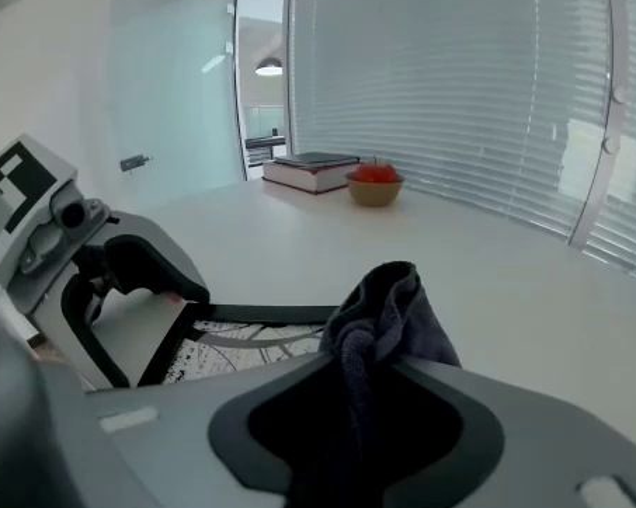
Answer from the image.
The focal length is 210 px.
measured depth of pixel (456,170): 0.415 meters.
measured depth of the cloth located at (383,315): 0.104 meters.
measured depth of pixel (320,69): 0.659 meters.
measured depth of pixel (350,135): 0.667 meters.
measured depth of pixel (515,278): 0.178 meters.
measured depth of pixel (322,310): 0.169 meters.
